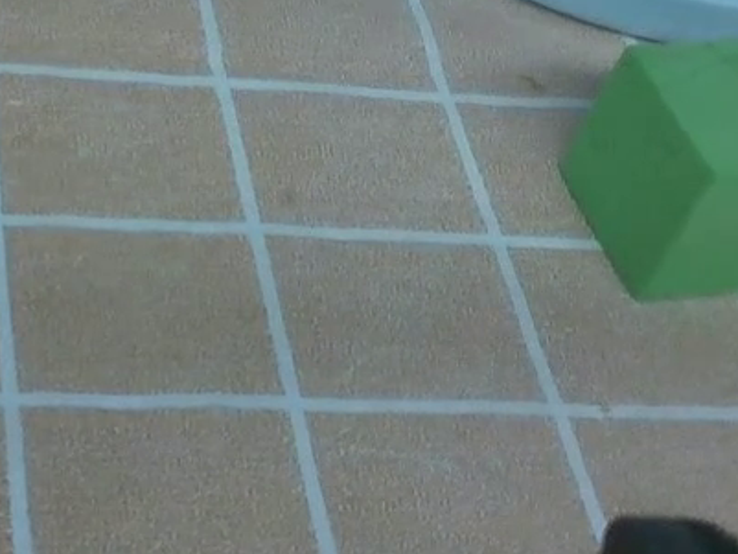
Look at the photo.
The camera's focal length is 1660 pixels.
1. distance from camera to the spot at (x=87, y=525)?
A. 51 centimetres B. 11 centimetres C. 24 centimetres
C.
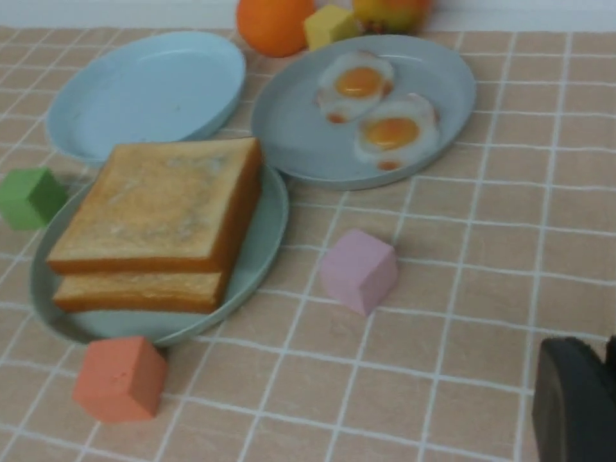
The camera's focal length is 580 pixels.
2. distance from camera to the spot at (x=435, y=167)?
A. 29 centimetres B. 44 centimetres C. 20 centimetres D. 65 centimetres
B.
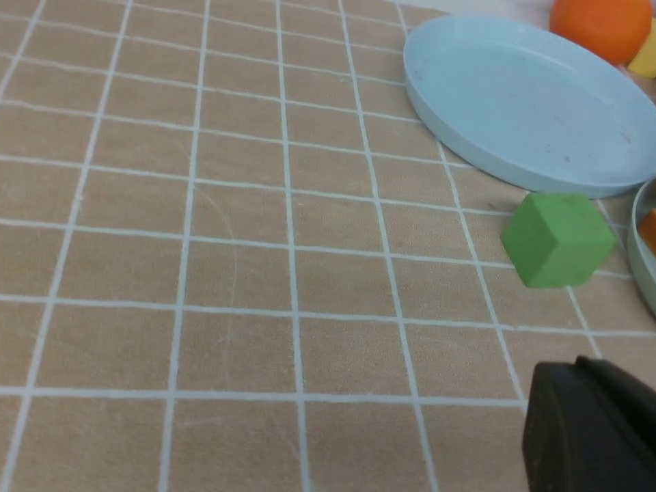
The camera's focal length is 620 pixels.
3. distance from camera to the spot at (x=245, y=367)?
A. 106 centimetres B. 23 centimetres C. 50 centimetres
B.
